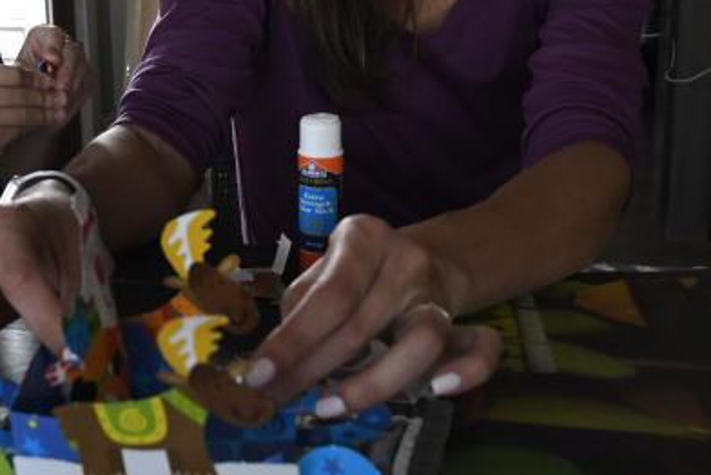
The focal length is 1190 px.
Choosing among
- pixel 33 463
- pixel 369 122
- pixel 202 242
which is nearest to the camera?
pixel 33 463

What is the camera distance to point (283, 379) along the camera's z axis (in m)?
0.58

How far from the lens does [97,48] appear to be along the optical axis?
12.0 ft

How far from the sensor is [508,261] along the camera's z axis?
2.65 ft

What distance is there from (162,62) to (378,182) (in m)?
0.25

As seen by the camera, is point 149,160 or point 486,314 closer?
point 486,314

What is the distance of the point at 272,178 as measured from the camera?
4.10 ft

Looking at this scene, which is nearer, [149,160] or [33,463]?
[33,463]

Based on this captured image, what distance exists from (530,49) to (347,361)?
59 cm

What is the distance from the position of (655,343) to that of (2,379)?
1.28 ft

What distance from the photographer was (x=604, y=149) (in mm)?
949

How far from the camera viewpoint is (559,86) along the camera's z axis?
993mm

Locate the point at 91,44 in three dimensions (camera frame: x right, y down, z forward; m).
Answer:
(-0.82, -0.60, 3.63)

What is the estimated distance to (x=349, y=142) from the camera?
1.18 meters

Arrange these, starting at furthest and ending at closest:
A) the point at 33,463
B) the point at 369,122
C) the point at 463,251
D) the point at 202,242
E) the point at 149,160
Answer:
the point at 369,122 → the point at 149,160 → the point at 463,251 → the point at 202,242 → the point at 33,463

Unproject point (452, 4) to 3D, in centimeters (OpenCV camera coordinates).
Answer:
(9, -23, 116)

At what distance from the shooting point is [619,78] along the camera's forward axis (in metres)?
1.00

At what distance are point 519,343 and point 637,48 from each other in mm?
411

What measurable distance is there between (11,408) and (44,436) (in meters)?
0.02

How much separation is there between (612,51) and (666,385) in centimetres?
39

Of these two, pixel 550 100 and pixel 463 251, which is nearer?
pixel 463 251

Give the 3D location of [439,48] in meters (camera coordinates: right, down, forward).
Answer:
(0.08, -0.18, 1.15)

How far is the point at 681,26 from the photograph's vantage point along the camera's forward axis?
2.89m
